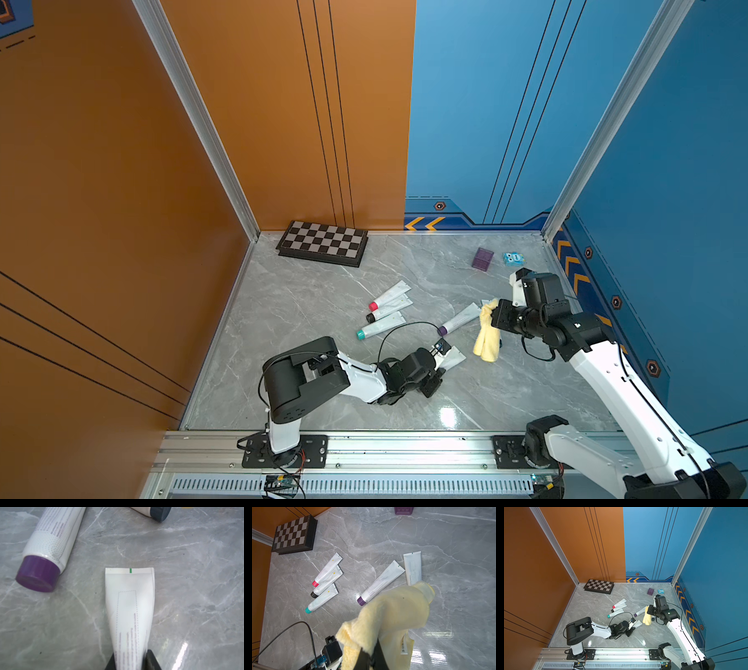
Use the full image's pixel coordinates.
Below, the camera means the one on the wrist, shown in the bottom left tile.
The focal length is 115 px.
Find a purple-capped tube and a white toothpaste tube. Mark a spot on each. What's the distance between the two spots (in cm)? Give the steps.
Purple-capped tube: at (52, 539), depth ≈ 10.8 cm
White toothpaste tube: at (131, 614), depth ≈ 9.5 cm
Difference across the image ≈ 9.8 cm
Depth difference = 10.8 - 9.5 = 1.3 cm
Straight-line distance = sqrt(difference across the image^2 + depth difference^2) = sqrt(9.8^2 + 1.3^2) = 9.9 cm
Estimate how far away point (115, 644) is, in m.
0.084
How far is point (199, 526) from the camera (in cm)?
16.9
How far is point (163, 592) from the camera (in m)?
0.123
